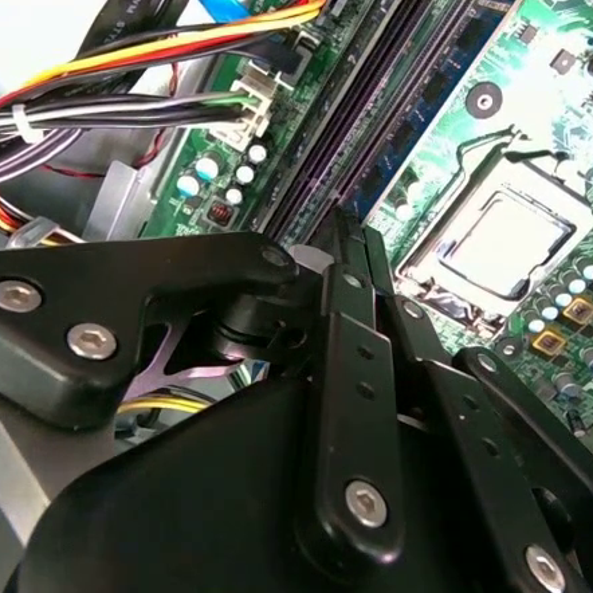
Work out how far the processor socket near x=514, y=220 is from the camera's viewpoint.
7.5 in.
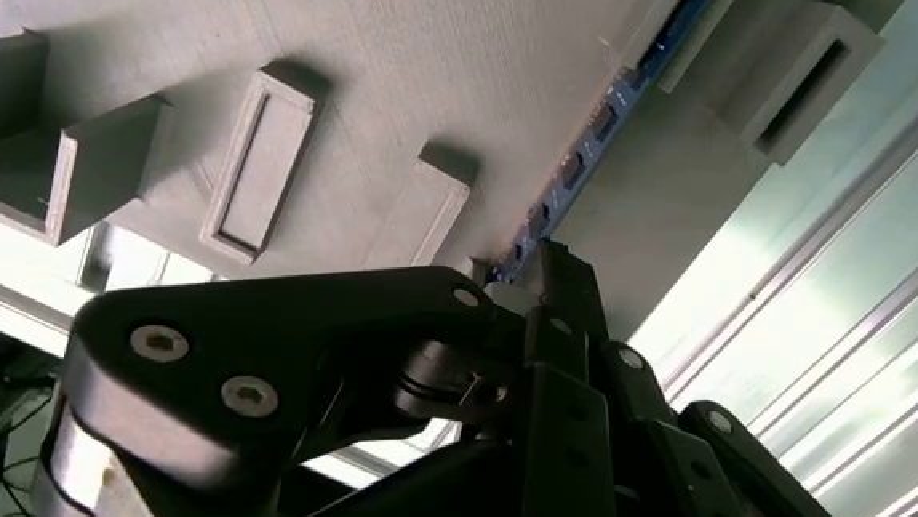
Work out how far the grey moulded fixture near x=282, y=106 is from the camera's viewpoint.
6.7 in.
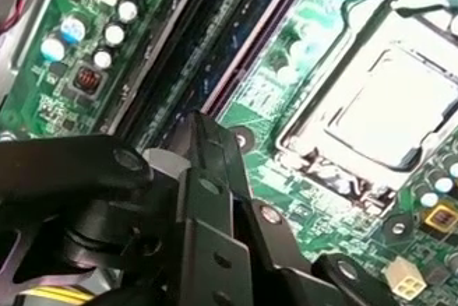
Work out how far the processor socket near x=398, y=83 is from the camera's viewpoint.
7.2 in.
